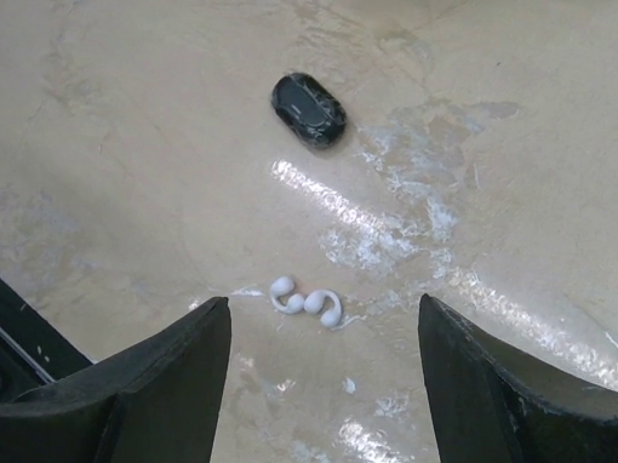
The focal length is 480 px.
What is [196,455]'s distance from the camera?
10.9cm

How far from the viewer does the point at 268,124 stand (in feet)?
1.270

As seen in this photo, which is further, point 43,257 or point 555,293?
point 43,257

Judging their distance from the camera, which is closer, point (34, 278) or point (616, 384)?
point (616, 384)

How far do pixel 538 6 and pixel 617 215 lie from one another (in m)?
0.165

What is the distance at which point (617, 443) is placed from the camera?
1.80 inches

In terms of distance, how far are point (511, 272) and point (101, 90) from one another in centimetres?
38.4

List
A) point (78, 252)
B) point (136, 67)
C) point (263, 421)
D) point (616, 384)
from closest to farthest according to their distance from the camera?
point (616, 384)
point (263, 421)
point (78, 252)
point (136, 67)

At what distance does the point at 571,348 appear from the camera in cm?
28.8

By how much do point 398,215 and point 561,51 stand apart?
0.542 feet

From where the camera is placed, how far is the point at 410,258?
33.0 centimetres

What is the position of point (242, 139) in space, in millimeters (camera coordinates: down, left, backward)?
(-73, 53, -390)

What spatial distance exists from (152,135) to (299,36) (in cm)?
15.0

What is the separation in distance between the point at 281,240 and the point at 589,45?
0.260 meters

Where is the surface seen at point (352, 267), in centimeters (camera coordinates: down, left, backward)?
(2.6, -3.1, -34.0)

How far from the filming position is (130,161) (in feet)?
1.366

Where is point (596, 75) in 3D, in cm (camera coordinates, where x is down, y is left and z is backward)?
(-10.8, -20.0, -32.4)

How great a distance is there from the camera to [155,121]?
41.9 cm

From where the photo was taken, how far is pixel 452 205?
33.0 centimetres

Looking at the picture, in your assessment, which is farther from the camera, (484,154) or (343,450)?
(484,154)

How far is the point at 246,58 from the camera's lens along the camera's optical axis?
0.409 m

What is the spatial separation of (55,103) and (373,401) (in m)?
0.393

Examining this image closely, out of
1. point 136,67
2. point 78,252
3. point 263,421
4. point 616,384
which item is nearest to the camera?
point 616,384
